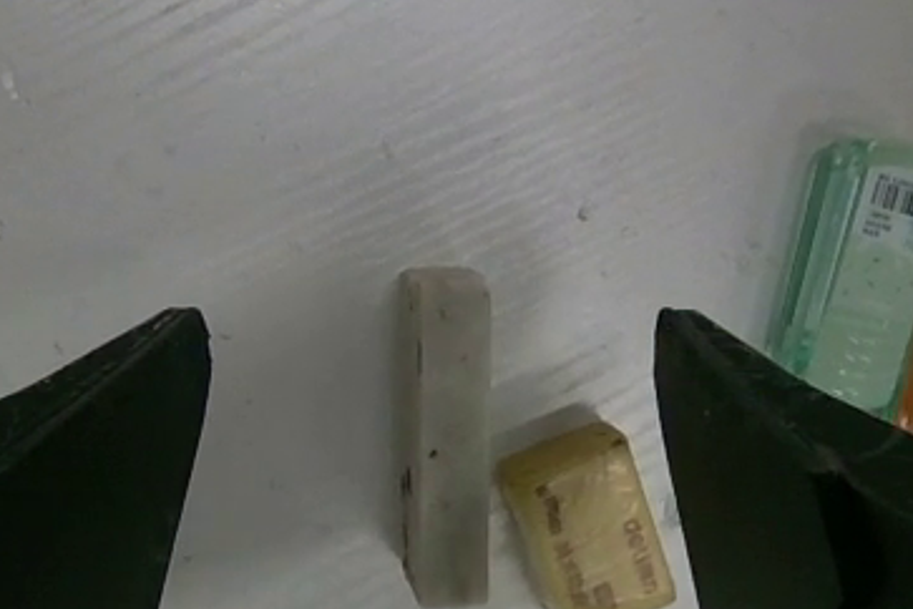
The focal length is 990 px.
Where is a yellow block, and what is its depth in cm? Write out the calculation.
Pixel: (574, 497)
Edge pixels: (530, 553), (648, 510)
Apparent size = √((648 − 530)² + (553 − 510)²) = 126 px
Actual size ≈ 2.2 cm
Depth = focal length × actual size ÷ apparent size = 990 × 2.2 ÷ 126 = 17.3 cm
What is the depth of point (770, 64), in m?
0.186
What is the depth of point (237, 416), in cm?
17.1
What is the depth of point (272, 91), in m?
0.169
